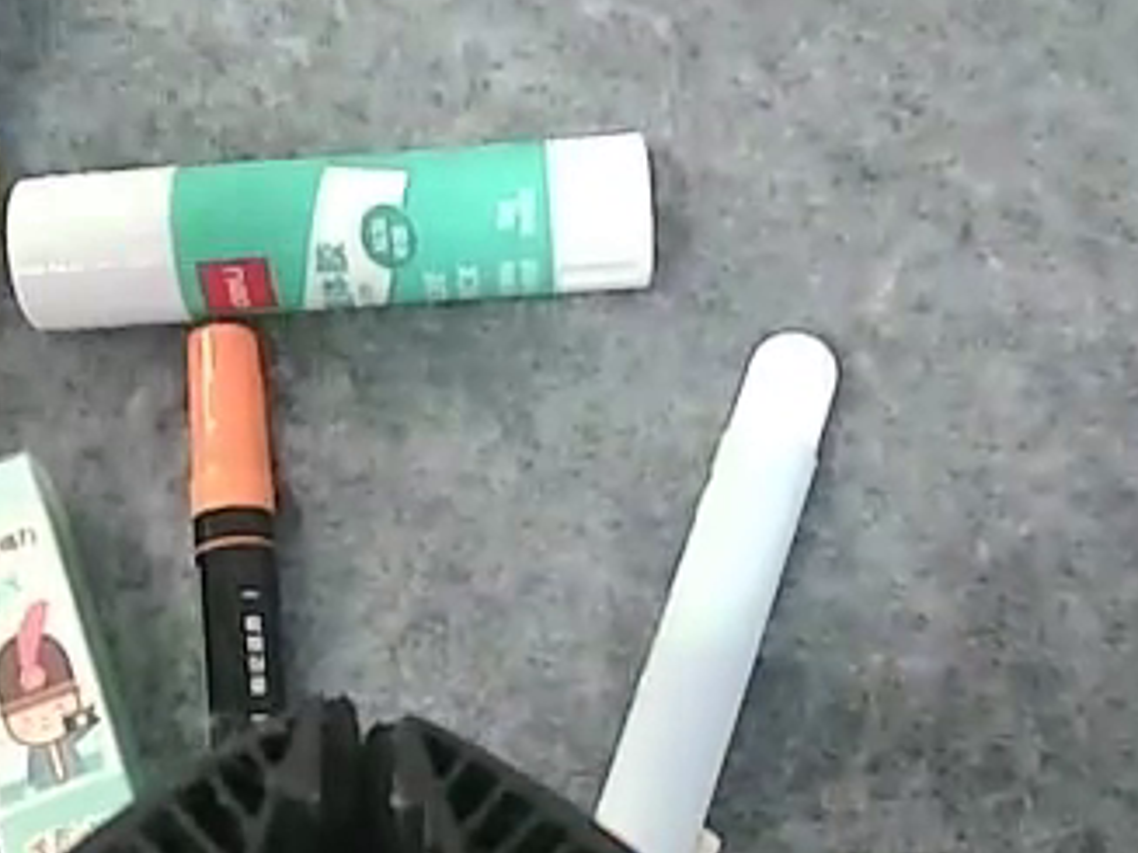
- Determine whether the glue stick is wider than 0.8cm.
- yes
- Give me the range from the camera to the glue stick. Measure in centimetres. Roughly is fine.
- about 20cm
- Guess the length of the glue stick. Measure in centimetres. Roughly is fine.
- about 8cm
